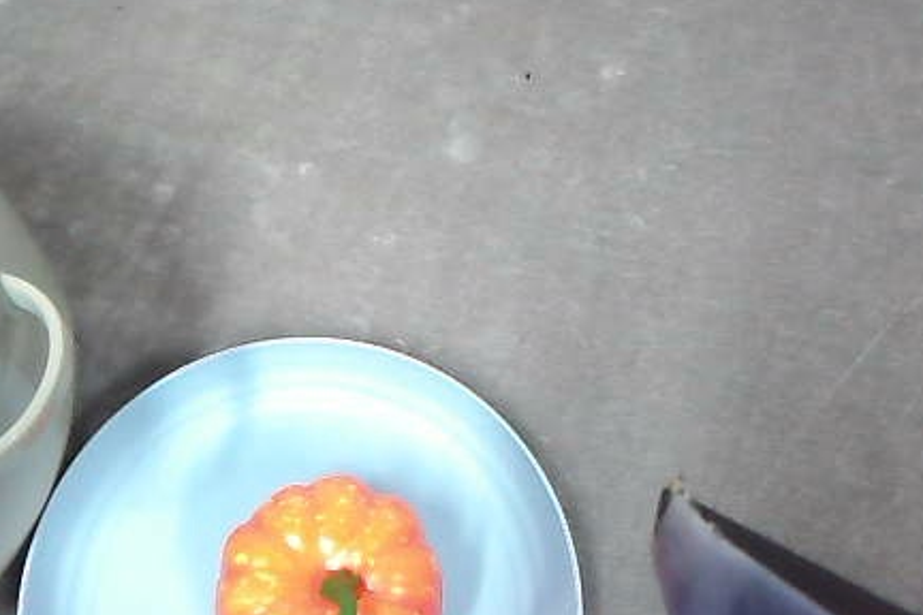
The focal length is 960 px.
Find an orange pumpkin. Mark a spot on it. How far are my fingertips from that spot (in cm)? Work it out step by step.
Where the fingertips would meet: at (322, 514), depth ≈ 13.4 cm
Orange pumpkin: at (332, 581), depth ≈ 30.8 cm
Ahead = object depth - fingertip depth = 30.8 - 13.4 = 17.4 cm
Right of the fingertips ≈ 0.3 cm
Down from the fingertips ≈ 5.5 cm
Distance = sqrt(ahead^2 + right^2 + down^2) = sqrt(17.4^2 + 0.3^2 + 5.5^2) = 18.3 cm
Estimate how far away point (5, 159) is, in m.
0.477
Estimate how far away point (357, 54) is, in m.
0.497
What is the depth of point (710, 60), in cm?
47.7
